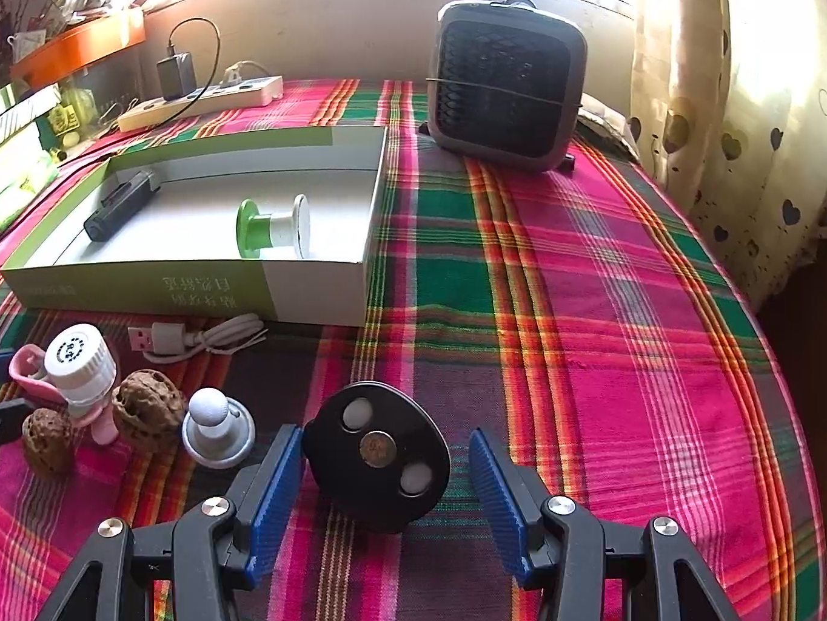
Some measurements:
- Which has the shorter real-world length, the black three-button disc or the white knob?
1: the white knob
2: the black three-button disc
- 1
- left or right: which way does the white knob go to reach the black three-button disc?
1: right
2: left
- 1
